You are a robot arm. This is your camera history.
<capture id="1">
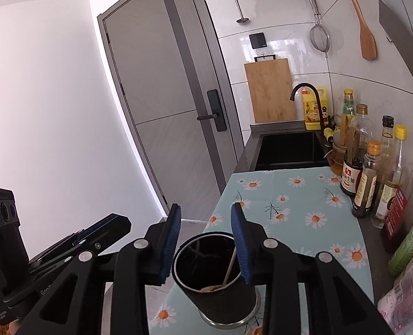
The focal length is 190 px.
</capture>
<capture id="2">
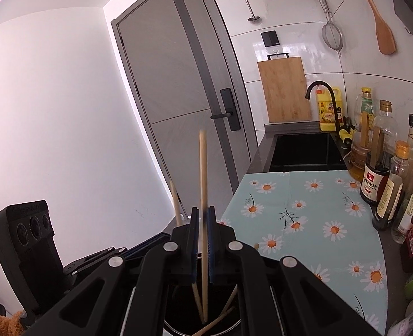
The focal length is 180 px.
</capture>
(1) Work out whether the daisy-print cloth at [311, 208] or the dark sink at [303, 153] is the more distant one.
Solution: The dark sink is further.
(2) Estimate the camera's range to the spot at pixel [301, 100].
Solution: It's roughly 32.0 in from the lens.
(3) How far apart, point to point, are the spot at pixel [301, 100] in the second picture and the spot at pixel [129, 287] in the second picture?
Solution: Roughly 40.5 in.
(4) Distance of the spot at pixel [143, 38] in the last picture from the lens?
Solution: 40.7 in or so.
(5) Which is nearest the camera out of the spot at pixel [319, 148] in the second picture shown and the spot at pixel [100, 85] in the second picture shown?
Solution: The spot at pixel [319, 148] in the second picture shown is nearer.
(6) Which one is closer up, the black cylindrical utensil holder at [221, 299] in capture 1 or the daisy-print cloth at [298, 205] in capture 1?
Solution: Closer: the black cylindrical utensil holder
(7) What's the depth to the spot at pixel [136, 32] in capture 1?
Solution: Roughly 41.2 in from the viewpoint.
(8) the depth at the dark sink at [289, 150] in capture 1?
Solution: Roughly 39.7 in from the viewpoint.
